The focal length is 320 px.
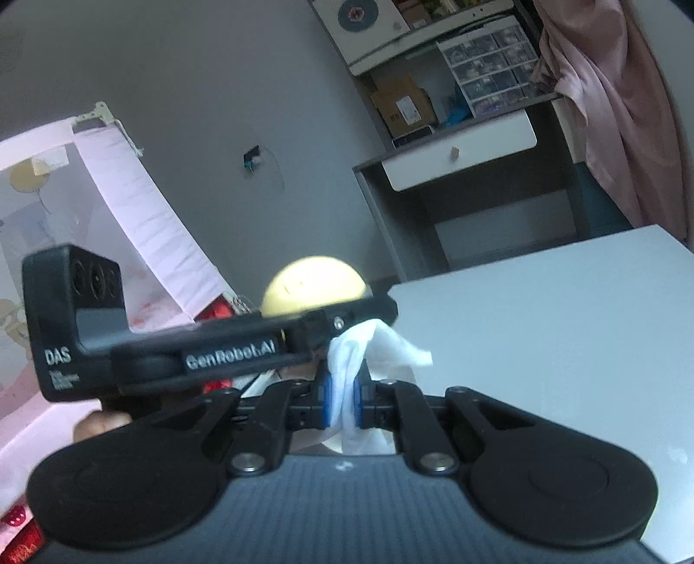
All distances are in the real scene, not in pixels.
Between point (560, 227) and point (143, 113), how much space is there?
3.326 m

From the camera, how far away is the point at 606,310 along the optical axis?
0.700 ft

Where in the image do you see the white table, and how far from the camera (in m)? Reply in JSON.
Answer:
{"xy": [542, 326], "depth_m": 0.245}

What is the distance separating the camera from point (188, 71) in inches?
71.88

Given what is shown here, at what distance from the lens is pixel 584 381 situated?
165mm

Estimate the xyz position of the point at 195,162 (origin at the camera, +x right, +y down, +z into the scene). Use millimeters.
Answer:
(-1210, -1024, 2211)

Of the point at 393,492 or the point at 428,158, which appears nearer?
the point at 393,492

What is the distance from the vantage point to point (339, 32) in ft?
4.032

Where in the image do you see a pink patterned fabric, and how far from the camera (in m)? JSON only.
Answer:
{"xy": [130, 208], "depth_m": 0.586}

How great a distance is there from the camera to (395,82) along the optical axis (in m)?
1.312

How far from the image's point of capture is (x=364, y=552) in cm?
3.6

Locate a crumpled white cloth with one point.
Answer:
[373, 347]

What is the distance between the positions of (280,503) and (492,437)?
4.5 centimetres

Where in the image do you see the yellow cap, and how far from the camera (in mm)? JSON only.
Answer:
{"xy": [312, 284], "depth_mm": 171}

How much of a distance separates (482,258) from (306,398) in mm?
1723

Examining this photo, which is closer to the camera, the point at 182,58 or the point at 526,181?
the point at 526,181

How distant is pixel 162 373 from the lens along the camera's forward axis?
106 millimetres

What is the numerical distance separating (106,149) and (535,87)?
145.8 centimetres

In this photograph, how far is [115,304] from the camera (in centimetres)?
15.2

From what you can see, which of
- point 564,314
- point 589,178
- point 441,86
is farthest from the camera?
point 441,86

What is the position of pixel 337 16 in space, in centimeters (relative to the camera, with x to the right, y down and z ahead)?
(-5.3, -138.2, 118.1)
